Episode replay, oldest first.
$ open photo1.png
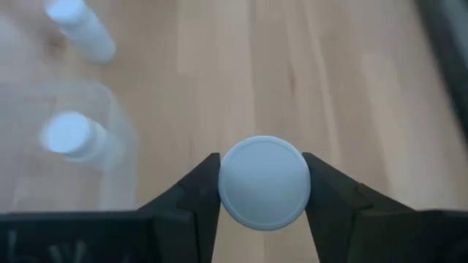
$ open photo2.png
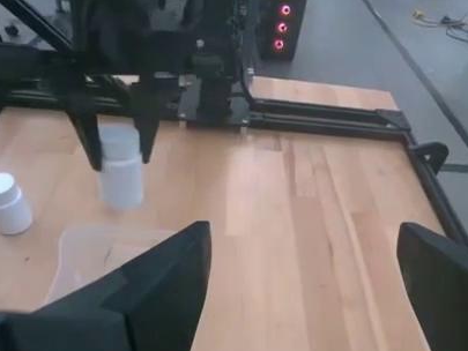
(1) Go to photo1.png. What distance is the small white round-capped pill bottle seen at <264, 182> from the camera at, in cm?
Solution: 8.9
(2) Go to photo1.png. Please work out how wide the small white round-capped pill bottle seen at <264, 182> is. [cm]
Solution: 3.4
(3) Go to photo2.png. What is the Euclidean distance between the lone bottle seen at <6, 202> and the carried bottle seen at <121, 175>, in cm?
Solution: 19.7
